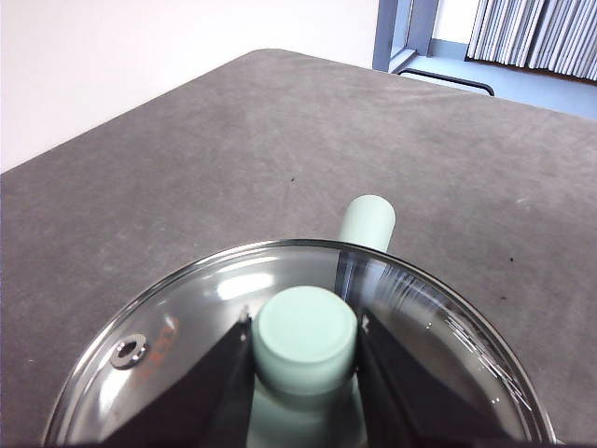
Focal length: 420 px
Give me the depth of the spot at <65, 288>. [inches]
14.2 in

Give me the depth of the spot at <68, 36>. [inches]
19.7 in

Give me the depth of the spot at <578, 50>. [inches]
109.3 in

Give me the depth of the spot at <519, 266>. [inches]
15.6 in

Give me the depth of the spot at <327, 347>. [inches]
4.2 in

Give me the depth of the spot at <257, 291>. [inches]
7.1 in

